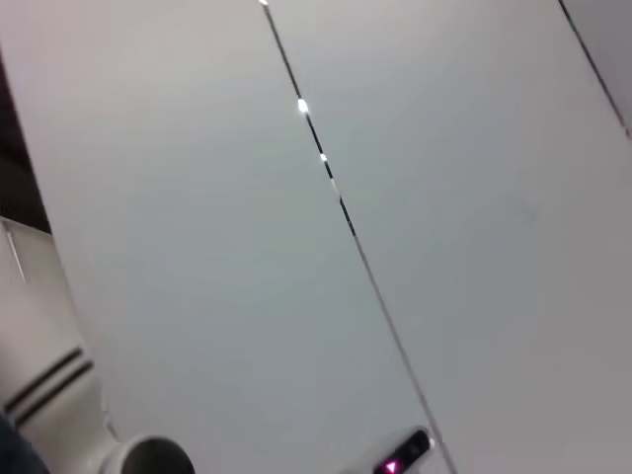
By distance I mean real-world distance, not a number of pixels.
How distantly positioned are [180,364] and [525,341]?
49.2 centimetres

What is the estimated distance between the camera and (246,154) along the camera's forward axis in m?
0.910

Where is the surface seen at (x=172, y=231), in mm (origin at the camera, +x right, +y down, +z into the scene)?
(-228, -10, 906)

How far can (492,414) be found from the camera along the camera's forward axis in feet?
2.684

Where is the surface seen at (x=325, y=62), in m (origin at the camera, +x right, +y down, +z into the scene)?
(0.004, -0.270, 0.923)

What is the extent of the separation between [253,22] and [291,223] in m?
0.328

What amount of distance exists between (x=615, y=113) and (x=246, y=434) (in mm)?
698

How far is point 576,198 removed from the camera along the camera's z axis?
2.794 ft

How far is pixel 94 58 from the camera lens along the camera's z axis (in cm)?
96.0

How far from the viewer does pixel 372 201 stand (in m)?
0.884

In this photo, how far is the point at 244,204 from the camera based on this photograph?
0.900m

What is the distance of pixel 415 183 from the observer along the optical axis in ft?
2.889

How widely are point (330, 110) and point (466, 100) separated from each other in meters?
0.203

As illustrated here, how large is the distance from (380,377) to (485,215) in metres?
0.275

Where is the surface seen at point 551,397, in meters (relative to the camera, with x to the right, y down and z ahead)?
(0.308, 0.214, 0.812)

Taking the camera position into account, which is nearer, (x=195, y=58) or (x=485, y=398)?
(x=485, y=398)

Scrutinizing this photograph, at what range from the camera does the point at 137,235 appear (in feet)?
2.988

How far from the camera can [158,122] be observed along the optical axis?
3.061 ft

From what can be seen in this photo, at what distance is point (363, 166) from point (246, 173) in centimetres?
17.8
